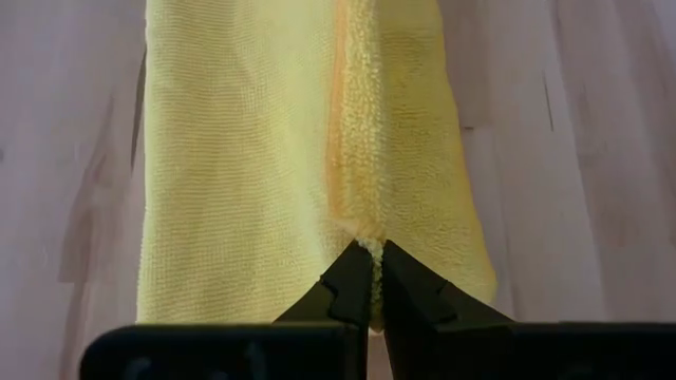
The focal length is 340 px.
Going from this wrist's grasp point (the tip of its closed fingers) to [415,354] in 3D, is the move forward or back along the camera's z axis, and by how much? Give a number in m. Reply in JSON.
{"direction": "back", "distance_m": 0.045}

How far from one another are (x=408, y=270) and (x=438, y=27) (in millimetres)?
150

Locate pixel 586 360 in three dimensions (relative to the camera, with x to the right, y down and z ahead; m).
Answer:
(0.026, 0.017, 0.035)

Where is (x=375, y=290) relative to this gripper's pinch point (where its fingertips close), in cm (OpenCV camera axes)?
(-0.1, 0.7, -2.0)

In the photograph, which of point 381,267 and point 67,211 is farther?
point 67,211

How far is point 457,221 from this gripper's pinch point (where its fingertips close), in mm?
63

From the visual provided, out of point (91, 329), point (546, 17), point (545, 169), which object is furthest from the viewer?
point (546, 17)

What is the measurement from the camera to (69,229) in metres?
0.146

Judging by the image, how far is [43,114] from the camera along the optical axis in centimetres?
15.7

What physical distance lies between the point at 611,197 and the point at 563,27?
10.2 cm

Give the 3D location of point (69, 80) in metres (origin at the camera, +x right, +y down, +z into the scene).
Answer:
(-0.130, -0.054, 0.162)

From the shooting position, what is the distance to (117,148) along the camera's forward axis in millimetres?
156

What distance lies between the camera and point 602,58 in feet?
0.640

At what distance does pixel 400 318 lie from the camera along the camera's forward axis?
0.244 feet

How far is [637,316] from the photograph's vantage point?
16.1 centimetres

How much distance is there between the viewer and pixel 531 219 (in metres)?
0.168

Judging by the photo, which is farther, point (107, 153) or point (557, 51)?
point (557, 51)

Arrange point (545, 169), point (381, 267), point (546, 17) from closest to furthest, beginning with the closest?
point (381, 267)
point (545, 169)
point (546, 17)

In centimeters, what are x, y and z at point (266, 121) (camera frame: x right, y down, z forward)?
(-3.4, -3.3, 15.7)

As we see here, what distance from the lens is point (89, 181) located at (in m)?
0.151

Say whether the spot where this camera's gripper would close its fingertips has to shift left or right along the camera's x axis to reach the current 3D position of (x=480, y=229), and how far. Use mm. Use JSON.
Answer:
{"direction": "right", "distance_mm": 55}

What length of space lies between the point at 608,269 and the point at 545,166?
2.29 inches

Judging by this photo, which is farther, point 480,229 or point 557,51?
point 557,51

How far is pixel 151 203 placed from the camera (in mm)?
140

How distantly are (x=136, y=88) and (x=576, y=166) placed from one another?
0.225m

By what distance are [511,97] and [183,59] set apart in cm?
16.7

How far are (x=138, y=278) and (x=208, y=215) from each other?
3.6 centimetres
